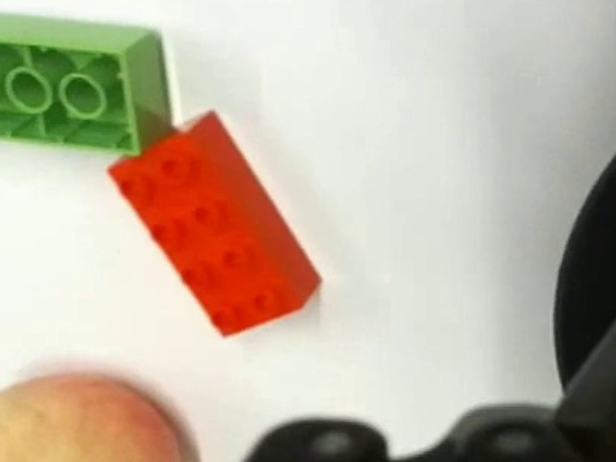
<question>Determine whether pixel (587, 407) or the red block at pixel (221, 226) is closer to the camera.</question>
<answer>Pixel (587, 407) is closer to the camera.</answer>
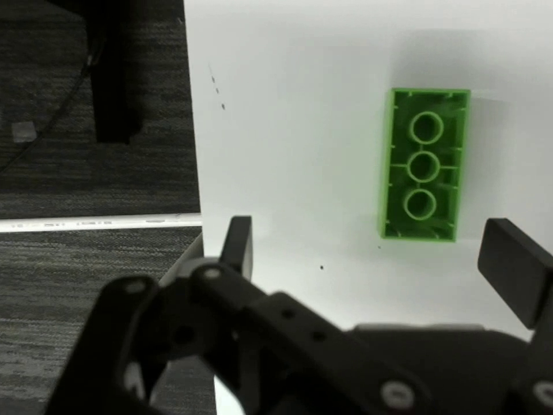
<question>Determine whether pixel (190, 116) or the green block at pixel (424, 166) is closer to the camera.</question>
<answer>The green block at pixel (424, 166) is closer to the camera.</answer>
